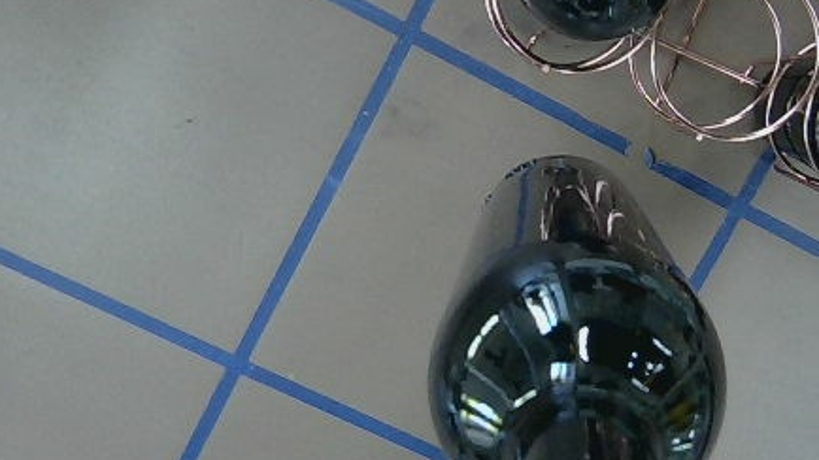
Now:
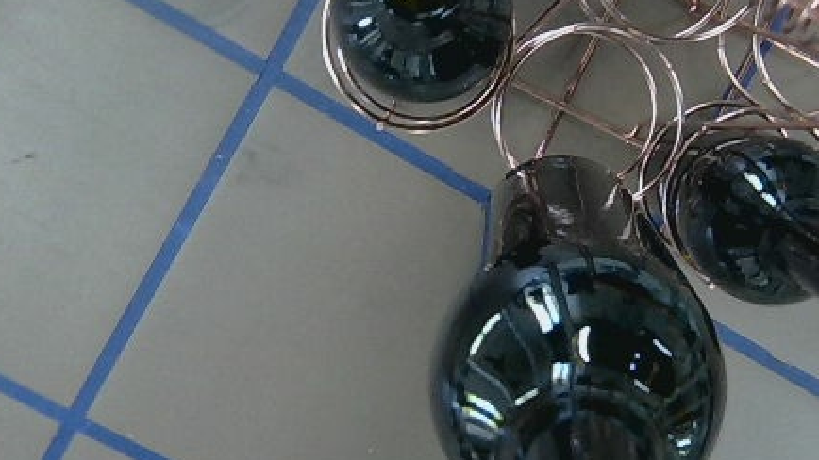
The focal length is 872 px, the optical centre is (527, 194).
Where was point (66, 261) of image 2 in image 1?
[227, 217]
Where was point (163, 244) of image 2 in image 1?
[315, 197]
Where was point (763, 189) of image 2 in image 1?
out of view
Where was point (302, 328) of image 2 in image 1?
[446, 271]
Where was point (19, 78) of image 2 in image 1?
[178, 48]
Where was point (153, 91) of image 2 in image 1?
[302, 55]
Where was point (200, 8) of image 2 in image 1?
out of view
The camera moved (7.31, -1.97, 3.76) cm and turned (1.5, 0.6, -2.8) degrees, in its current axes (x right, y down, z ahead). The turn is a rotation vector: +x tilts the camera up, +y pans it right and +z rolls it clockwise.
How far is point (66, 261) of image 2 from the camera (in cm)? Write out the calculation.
Same point in image 1: (227, 217)
Lens distortion: small
With the camera's turn undone = (227, 217) rotated by (-1.5, -0.6, 2.8) degrees = (215, 225)
Parallax in x = 215 - 66 = 149 px
Pixels from centre = 215 - 527 = -312 px
Depth = (focal length * move right - pixels from centre * move ahead) / parallax = (872 * 7.31 - (-312) * 3.76) / 149 = (6374.32 - (-1173.12)) / 149 = 7547.44 / 149 = 50.7 cm
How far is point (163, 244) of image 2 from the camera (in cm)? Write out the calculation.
Same point in image 1: (315, 197)
Lens distortion: small
With the camera's turn undone = (315, 197) rotated by (-1.5, -0.6, 2.8) degrees = (305, 209)
Parallax in x = 305 - 163 = 142 px
Pixels from centre = 305 - 527 = -222 px
Depth = (focal length * move right - pixels from centre * move ahead) / parallax = (872 * 7.31 - (-222) * 3.76) / 142 = (6374.32 - (-834.72)) / 142 = 7209.04 / 142 = 50.8 cm
